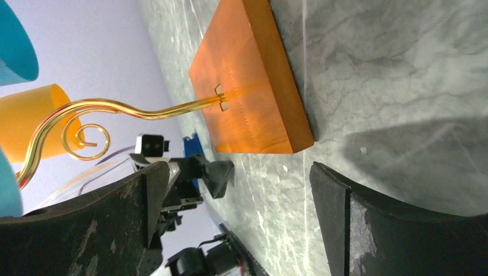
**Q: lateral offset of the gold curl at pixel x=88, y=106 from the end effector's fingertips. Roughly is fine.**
left: 13 centimeters

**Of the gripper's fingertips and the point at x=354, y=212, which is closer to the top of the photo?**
the gripper's fingertips

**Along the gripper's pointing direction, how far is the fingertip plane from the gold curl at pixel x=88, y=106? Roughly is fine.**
7 centimeters

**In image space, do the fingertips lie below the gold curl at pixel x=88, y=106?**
yes

